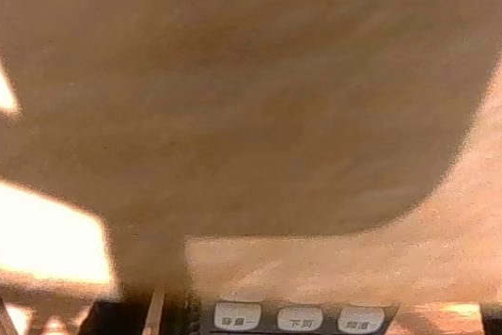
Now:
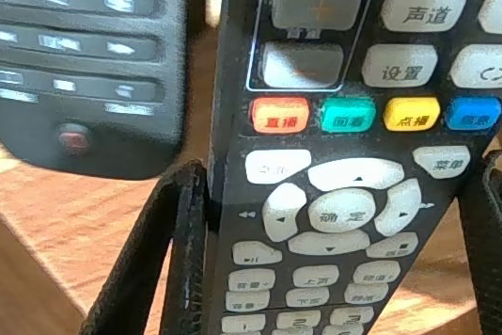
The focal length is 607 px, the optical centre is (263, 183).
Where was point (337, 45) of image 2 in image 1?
moved
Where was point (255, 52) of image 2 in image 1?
moved
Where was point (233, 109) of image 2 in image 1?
moved
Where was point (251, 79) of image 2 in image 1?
moved
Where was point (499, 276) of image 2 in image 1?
on the gripper
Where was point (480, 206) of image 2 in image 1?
on the gripper
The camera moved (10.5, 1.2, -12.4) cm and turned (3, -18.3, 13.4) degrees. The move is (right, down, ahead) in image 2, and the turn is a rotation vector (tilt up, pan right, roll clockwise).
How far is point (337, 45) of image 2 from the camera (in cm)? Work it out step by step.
In image 1: it moved, so can't triangulate
Estimated depth ≈ 8.2 cm
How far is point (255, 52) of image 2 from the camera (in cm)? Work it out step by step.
In image 1: it moved, so can't triangulate
Estimated depth ≈ 8.2 cm
